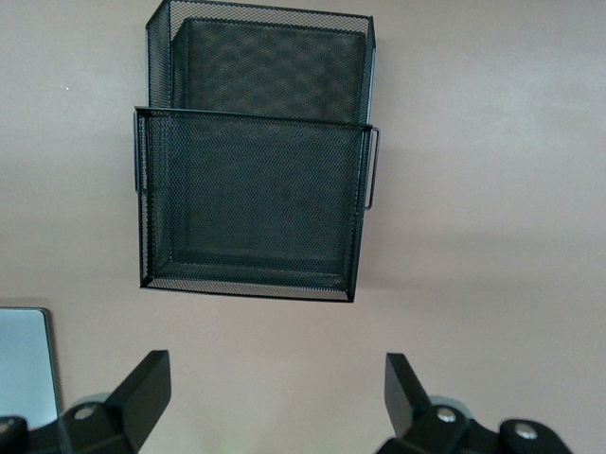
To line the gripper up with the basket at pixel [256, 139] in its own frame, it must move 0.14 meters up.
For the fingers to line up with the basket at pixel [256, 139], the hand should shift 0.06 meters left.
Depth-wise, along the approach, the basket at pixel [256, 139] lies in front of the fingers by 0.38 meters.
